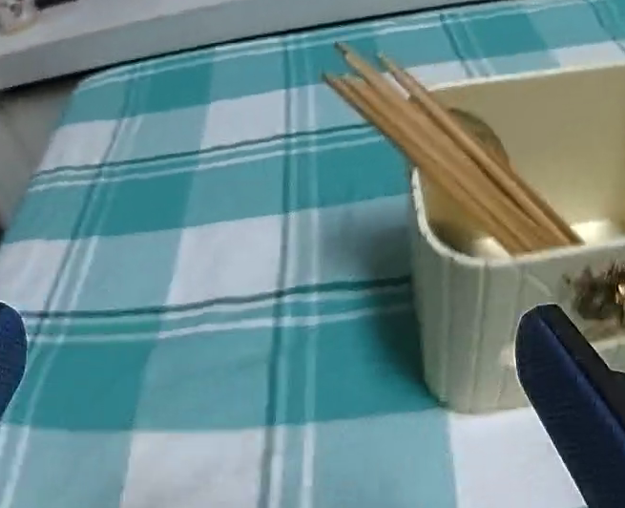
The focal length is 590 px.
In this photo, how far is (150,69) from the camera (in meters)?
0.616

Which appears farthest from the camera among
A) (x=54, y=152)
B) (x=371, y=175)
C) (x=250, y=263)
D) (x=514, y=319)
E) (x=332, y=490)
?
(x=54, y=152)

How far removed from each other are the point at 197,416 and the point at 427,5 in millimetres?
494

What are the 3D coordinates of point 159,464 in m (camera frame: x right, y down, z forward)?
(-0.082, 0.121, 0.309)

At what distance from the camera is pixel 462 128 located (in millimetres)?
290

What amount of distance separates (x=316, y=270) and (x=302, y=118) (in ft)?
0.581

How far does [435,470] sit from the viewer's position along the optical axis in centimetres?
28.5

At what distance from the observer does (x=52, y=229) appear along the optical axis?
463 mm

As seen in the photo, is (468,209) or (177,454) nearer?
(468,209)

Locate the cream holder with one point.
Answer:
(576, 233)

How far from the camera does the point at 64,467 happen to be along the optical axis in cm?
31.1

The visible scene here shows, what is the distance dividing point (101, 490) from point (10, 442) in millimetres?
75

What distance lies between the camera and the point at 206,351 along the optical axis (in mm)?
358

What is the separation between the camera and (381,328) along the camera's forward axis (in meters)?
0.351

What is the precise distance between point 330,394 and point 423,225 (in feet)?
0.438

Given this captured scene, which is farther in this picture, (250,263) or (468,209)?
(250,263)

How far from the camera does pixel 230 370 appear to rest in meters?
0.347

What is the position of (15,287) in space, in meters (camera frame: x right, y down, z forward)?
(-0.230, 0.034, 0.422)
